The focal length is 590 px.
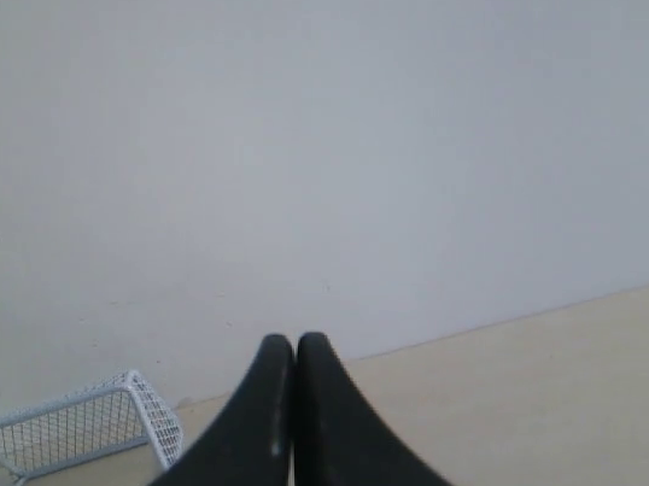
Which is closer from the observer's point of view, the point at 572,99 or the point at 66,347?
the point at 572,99

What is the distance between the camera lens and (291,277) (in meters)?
0.687

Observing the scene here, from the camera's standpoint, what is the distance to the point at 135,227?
0.658 metres

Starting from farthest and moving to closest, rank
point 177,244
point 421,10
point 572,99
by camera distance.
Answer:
point 177,244
point 572,99
point 421,10

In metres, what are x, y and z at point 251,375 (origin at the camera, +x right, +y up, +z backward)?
(-0.012, -0.022, -0.097)

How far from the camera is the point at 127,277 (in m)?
0.682

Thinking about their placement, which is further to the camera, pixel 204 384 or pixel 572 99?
pixel 204 384

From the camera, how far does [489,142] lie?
62.9cm

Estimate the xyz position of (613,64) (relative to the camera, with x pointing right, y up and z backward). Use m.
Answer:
(0.286, 0.178, -0.601)

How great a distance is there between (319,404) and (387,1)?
0.550 meters

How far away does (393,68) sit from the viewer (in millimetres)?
596

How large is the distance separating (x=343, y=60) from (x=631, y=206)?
0.351 metres

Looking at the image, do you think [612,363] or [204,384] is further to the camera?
[204,384]

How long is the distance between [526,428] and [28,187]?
557mm

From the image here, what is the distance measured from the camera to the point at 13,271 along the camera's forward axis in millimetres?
675

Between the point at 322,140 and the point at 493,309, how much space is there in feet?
0.933

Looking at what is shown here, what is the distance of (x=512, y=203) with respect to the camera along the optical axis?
0.656 m

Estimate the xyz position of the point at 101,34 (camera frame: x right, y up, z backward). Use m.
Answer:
(-0.221, 0.207, -0.578)

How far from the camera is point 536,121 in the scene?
2.039 feet

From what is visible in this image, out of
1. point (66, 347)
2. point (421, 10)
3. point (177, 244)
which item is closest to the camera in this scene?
point (421, 10)

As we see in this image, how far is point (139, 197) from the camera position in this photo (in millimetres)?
644

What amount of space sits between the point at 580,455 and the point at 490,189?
27.3cm

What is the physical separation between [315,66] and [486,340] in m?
0.362
